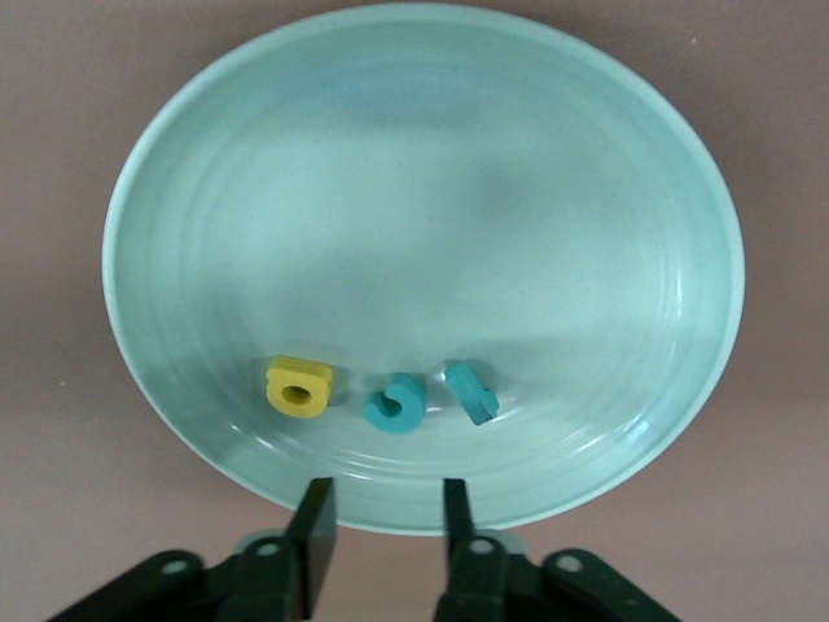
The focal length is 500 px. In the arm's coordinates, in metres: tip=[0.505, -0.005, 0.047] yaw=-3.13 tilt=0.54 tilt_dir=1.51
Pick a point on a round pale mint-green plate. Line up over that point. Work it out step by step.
Round pale mint-green plate: pixel (428, 156)
Where the gripper would land: (395, 416)
Error right in the picture ≈ 0.013 m
Error up in the picture ≈ 0.098 m
Picture right, in the arm's axes = (cos(yaw), sin(yaw)) = (cos(-3.13), sin(-3.13)) = (-1.000, -0.012)
Picture up, in the arm's axes = (-sin(yaw), cos(yaw)) = (0.012, -1.000)
Move = error right * picture right + error up * picture up = 0.013 * (-1.000, -0.012) + 0.098 * (0.012, -1.000) = (-0.012, -0.098) m
New position = tip + move = (0.505, -0.005) + (-0.012, -0.098) = (0.493, -0.103) m
Length of the move = sqrt((-0.012)^2 + (-0.098)^2) = 0.099 m
Lined up before moving (within 0.02 m)? 0.099 >= 0.02, so no
